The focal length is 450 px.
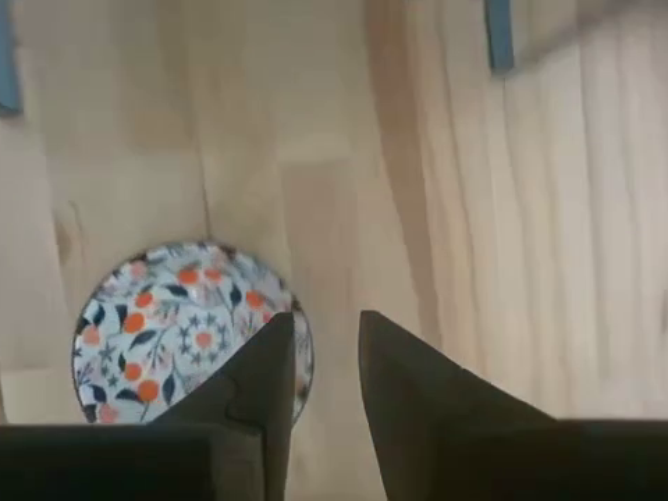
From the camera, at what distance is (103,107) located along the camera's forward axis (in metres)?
0.257

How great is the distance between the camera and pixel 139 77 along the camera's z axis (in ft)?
0.856

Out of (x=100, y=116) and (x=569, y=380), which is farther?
(x=569, y=380)

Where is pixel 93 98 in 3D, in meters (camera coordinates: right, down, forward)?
(-0.143, -0.091, 0.256)

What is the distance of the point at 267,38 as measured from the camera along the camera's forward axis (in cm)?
27.9

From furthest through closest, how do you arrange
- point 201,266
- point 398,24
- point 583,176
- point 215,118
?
point 583,176 > point 398,24 > point 215,118 > point 201,266

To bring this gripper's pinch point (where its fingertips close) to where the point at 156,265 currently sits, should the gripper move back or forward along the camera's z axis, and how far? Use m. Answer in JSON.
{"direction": "forward", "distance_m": 0.115}

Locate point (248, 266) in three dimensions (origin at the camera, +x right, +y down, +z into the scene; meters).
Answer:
(-0.048, 0.009, 0.249)

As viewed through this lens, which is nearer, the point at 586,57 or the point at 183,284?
the point at 183,284

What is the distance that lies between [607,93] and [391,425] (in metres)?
0.326

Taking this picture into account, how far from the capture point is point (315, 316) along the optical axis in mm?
288

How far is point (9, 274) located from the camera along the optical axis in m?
0.249

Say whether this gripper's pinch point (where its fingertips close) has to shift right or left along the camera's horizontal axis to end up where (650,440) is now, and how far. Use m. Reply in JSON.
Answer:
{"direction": "right", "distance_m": 0.026}

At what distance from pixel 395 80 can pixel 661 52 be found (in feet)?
0.626

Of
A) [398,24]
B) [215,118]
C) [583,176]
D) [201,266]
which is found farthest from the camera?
[583,176]

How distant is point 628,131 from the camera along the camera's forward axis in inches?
12.87

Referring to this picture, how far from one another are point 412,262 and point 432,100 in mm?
105

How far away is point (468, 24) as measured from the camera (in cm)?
30.5

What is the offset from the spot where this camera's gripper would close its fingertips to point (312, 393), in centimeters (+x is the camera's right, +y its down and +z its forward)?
(-1.4, 7.2, 17.9)

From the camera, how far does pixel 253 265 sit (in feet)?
0.819

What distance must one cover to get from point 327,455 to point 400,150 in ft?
0.664

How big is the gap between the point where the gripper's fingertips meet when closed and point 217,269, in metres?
0.154

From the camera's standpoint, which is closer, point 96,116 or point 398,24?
point 96,116

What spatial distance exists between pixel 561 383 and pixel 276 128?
0.846ft

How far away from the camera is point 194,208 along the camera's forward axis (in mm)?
270

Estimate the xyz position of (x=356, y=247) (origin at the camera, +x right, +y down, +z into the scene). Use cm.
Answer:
(1.4, -0.2, 29.2)

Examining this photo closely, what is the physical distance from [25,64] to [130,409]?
0.209 m
